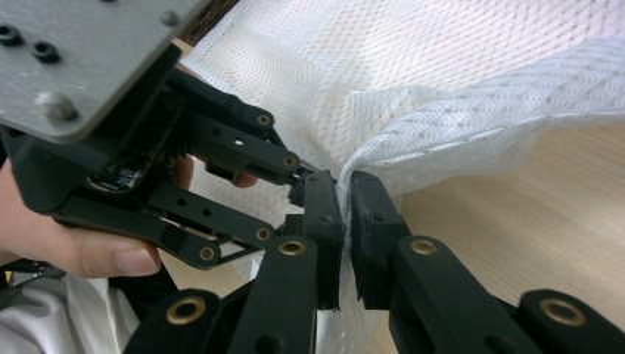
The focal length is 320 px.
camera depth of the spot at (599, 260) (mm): 144
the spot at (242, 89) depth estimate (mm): 291
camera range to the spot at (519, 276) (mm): 153
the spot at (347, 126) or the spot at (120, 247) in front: spot at (120, 247)
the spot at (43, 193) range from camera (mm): 109
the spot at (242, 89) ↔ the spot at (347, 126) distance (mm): 125
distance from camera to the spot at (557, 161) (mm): 165
